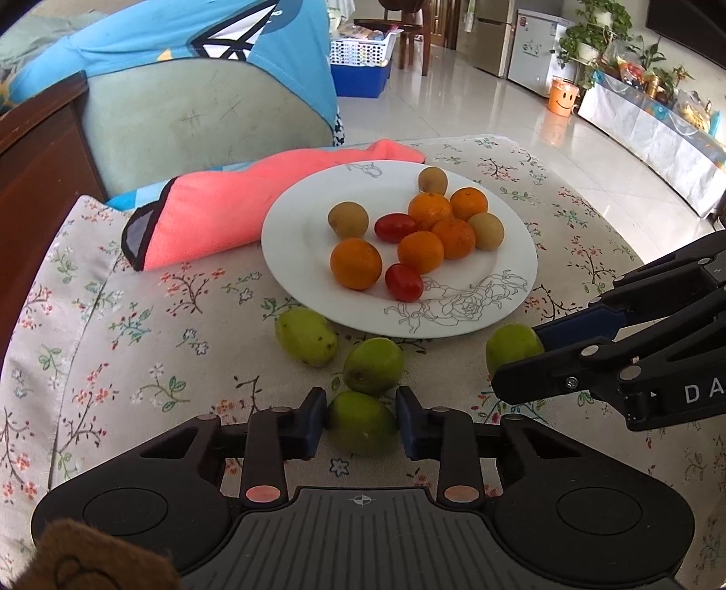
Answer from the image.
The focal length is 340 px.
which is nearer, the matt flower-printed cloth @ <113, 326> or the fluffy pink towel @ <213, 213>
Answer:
the matt flower-printed cloth
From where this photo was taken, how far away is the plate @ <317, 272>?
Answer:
21.4 centimetres
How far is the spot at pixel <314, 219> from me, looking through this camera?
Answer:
25.3 centimetres
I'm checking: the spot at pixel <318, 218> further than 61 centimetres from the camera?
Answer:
no
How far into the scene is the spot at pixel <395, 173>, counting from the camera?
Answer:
29.9 centimetres
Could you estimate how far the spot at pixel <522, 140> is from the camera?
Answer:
131.1 centimetres
